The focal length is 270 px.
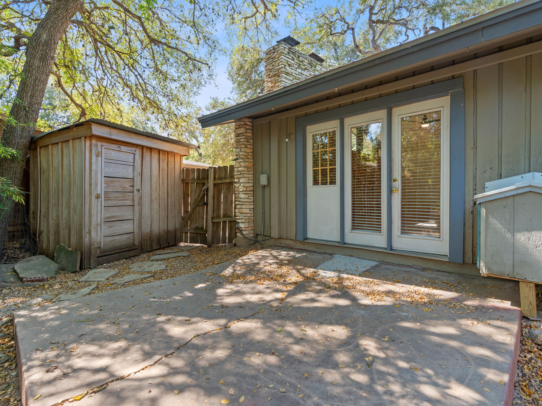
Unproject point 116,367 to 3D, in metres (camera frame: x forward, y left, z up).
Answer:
(1.67, 0.93, -0.99)

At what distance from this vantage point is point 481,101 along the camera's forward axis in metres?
2.98

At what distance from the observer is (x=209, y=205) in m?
5.85

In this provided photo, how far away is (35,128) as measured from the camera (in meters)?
5.45

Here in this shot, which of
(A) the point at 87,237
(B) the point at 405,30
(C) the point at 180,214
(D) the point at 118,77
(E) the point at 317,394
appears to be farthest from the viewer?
(B) the point at 405,30

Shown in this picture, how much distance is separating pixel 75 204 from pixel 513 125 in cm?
596

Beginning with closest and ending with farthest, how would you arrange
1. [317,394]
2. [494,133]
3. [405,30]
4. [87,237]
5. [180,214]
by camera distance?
[317,394] < [494,133] < [87,237] < [180,214] < [405,30]

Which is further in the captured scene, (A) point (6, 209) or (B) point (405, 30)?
(B) point (405, 30)

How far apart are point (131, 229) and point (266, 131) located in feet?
10.2

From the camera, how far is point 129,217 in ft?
16.2

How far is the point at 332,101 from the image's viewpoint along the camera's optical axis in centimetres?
429

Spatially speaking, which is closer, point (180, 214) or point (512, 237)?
point (512, 237)

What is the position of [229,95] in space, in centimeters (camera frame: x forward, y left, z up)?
(1409, 211, 560)

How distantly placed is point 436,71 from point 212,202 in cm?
452

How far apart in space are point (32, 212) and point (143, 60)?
15.5ft

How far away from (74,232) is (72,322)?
2553 millimetres

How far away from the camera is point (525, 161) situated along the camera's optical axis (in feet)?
8.88

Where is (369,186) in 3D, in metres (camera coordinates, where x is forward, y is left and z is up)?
(3.98, -1.49, 0.24)

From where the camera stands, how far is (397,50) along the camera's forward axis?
3.02 meters

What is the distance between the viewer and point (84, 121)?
13.7ft

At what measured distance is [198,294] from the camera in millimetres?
2936

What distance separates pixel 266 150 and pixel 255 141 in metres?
0.39

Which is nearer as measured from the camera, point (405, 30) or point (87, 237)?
point (87, 237)
